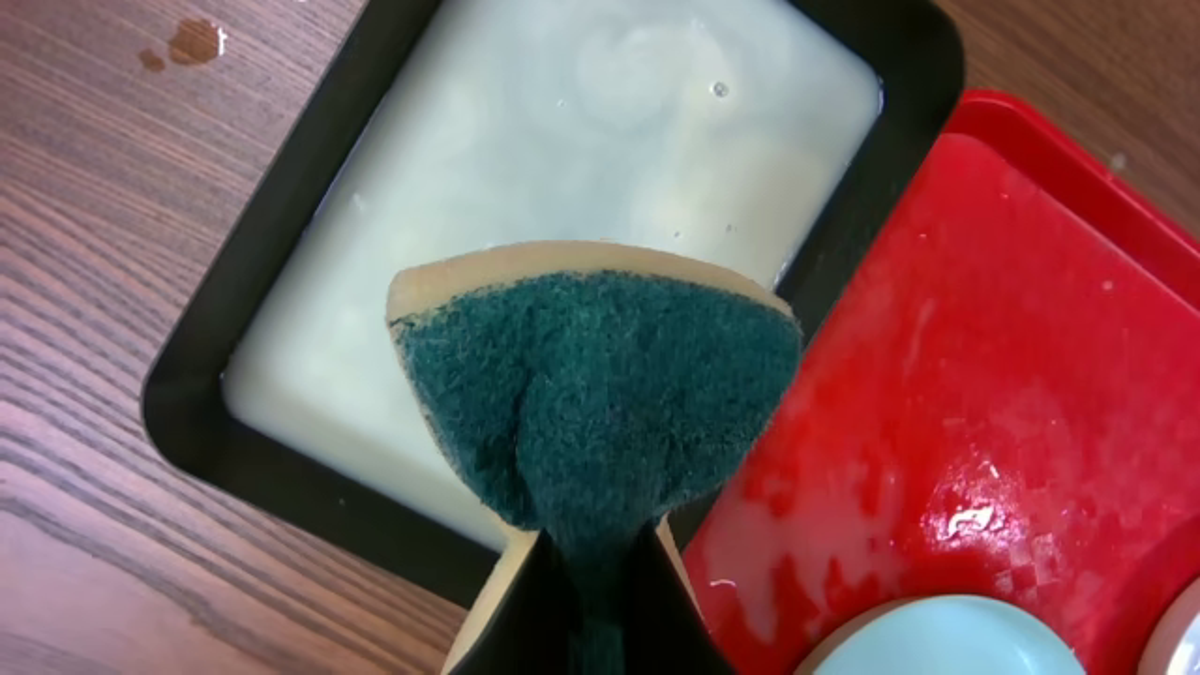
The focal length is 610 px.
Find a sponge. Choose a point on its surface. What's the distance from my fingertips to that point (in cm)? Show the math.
Where the fingertips would meet: at (595, 554), depth ≈ 9.5 cm
Sponge: at (602, 355), depth ≈ 7.6 cm
Ahead = object depth - fingertip depth = 7.6 - 9.5 = -1.9 cm
Right of the fingertips ≈ 0.1 cm
Down from the fingertips ≈ -3.2 cm
Distance = √(ahead² + right² + down²) = √((-1.9)² + 0.1² + (-3.2)²) = 3.7 cm
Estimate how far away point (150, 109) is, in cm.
21.6
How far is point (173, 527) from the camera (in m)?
0.234
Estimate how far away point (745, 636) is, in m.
0.274
